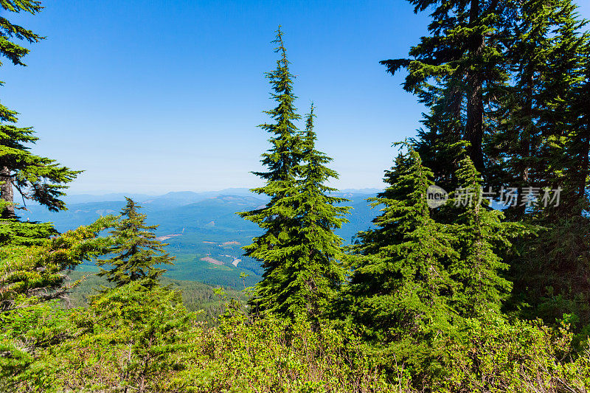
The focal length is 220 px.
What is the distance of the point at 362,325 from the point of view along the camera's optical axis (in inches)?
282

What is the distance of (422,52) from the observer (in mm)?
11625

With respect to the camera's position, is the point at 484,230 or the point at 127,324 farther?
the point at 484,230

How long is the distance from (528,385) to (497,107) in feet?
48.7

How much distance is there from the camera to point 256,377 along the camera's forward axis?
527 centimetres

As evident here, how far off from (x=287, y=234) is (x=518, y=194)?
39.8ft

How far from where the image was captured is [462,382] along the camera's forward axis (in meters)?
5.66

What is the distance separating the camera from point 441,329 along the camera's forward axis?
5918 mm

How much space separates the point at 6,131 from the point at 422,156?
1881 cm

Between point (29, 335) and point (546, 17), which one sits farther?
point (546, 17)

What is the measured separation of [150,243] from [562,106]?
25.1 metres

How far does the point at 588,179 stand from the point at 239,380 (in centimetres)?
1549

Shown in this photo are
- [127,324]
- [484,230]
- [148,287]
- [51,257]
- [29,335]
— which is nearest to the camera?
[29,335]

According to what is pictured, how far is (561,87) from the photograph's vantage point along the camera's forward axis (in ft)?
35.1

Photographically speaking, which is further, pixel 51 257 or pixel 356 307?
pixel 356 307

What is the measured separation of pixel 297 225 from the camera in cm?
1141

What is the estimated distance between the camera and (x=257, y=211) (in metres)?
13.8

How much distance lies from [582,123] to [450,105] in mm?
4752

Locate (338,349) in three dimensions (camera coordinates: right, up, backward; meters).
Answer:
(1.37, -4.75, -6.98)

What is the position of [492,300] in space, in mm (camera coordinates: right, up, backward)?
(6339, -3341, -7207)

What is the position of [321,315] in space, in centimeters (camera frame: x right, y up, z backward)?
(114, -501, -947)

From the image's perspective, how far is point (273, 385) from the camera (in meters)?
5.10

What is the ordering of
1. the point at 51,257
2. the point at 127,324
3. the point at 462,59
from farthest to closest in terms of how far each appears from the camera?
the point at 462,59 → the point at 127,324 → the point at 51,257
